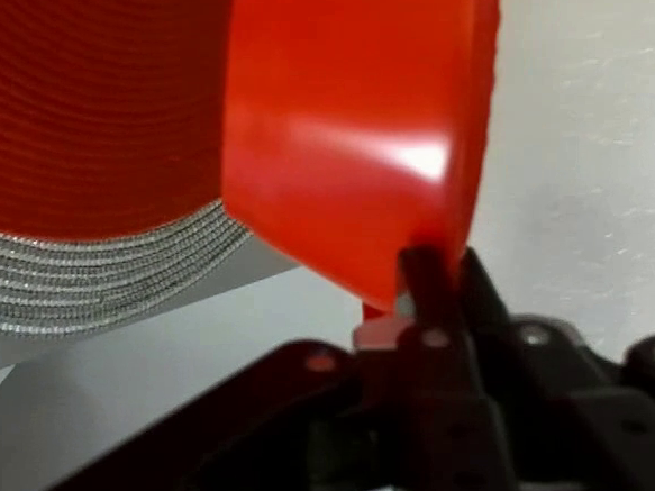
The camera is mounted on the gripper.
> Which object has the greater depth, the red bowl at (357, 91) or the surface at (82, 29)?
the surface at (82, 29)
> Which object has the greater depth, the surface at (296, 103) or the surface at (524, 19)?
the surface at (524, 19)
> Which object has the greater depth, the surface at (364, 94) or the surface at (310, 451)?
the surface at (364, 94)
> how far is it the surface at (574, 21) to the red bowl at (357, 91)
376 mm
